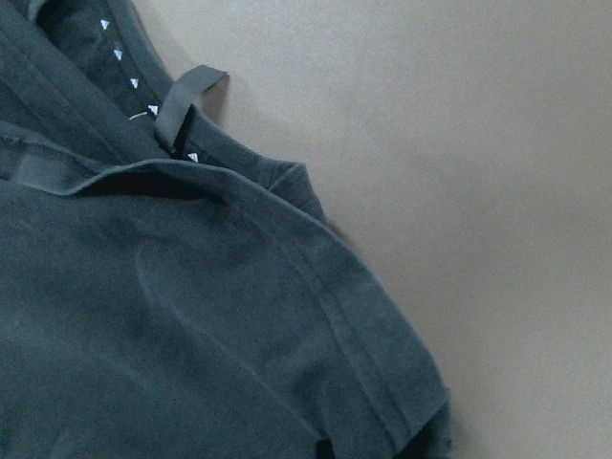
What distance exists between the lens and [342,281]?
20.4 cm

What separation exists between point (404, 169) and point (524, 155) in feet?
0.18

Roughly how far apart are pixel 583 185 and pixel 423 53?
96mm

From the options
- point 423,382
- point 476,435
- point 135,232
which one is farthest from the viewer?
point 135,232

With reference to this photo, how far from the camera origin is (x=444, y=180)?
0.21 meters

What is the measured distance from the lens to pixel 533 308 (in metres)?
0.20

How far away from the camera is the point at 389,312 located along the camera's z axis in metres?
0.20

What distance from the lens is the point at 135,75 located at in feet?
0.80

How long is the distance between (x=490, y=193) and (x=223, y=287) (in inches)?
5.33

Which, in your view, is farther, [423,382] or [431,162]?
[431,162]

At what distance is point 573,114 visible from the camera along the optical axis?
0.654 feet

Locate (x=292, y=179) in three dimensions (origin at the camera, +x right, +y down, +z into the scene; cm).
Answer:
(-0.8, -2.5, 22.3)

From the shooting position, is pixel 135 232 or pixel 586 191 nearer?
pixel 586 191

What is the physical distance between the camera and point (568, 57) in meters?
0.20

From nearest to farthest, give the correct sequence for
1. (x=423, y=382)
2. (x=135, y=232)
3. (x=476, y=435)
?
(x=423, y=382)
(x=476, y=435)
(x=135, y=232)

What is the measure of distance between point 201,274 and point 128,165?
0.07 meters

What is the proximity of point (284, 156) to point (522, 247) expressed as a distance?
122 millimetres

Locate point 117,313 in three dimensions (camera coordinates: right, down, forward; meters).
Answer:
(-0.096, 0.043, 0.224)

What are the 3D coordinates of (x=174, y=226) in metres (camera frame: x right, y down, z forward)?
(-0.068, -0.001, 0.226)

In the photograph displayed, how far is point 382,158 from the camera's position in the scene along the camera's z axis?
0.22 m

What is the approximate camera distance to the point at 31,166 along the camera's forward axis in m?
0.24

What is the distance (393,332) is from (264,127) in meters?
0.12
